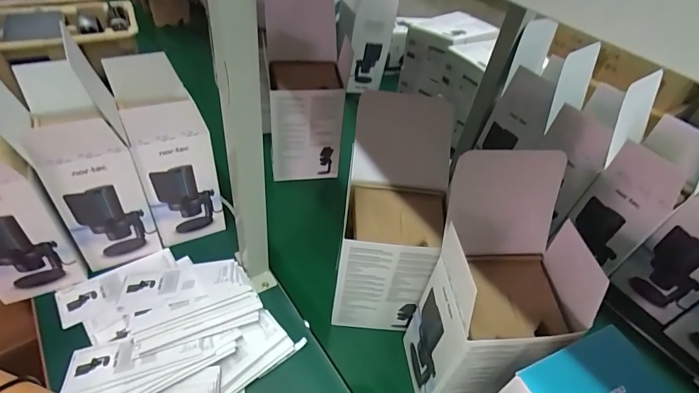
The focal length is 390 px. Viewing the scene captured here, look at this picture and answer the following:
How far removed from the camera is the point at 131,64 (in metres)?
0.625

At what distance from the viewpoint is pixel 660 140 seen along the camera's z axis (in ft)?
2.207

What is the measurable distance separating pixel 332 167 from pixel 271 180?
14.1cm

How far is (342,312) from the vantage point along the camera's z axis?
63.9cm

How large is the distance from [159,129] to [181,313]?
0.281 metres

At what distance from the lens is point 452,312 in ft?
1.495

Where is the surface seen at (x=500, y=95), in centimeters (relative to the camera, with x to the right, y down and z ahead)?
(30.3, -20.3, 79.3)

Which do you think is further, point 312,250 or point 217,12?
point 312,250

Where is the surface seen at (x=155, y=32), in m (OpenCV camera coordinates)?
(-0.690, -0.582, 1.404)

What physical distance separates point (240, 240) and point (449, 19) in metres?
0.866

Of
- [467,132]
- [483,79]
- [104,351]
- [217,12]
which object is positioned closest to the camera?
[217,12]

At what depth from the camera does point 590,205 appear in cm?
68.8

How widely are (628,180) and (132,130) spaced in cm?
75.1

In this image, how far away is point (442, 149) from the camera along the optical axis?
0.668 metres

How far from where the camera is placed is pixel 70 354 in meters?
0.576

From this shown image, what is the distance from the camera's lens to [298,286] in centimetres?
77.7

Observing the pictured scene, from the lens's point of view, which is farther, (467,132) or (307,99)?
(467,132)

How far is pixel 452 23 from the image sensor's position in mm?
1085

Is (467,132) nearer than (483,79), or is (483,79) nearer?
(483,79)

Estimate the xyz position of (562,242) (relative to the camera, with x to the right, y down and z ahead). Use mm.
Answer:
(258, 56, 478)

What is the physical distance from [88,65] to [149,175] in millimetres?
183

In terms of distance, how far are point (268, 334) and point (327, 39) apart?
1.896 feet

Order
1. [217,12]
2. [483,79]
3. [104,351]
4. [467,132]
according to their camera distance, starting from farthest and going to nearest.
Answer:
[467,132]
[483,79]
[104,351]
[217,12]
